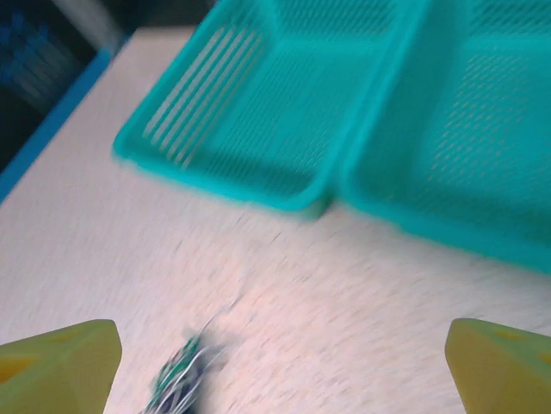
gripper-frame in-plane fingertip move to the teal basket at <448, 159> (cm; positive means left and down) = (-17.8, 3.6)
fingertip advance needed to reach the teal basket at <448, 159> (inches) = 10.7
